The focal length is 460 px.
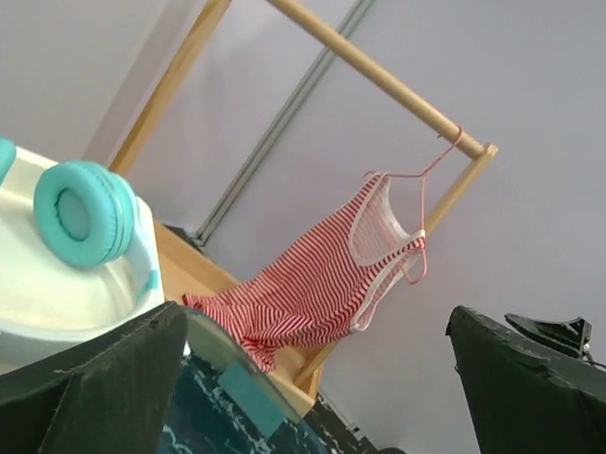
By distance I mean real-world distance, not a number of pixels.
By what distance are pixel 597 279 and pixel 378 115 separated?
56.6cm

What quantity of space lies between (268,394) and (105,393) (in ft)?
2.12

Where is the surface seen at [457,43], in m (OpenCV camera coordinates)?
(0.334, -0.395, 0.987)

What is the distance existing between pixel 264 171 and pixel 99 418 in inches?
43.90

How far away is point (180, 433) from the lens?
62.2 cm

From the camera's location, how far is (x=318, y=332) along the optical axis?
759mm

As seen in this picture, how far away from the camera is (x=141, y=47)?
0.84m

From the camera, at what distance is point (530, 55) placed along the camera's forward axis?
2.978 ft

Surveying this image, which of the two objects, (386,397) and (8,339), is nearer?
(8,339)

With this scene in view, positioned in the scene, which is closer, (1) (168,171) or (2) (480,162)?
(2) (480,162)

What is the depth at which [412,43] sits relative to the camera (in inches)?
40.85

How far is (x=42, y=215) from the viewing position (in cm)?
36.9

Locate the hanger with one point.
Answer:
[423,192]

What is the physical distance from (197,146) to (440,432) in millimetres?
828

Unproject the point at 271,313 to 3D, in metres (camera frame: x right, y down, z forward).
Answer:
(-0.059, 0.167, 0.876)

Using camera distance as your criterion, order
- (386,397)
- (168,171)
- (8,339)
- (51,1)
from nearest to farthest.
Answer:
(8,339), (51,1), (386,397), (168,171)

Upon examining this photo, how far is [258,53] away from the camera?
1.02 m

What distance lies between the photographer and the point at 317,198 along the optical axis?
1109mm
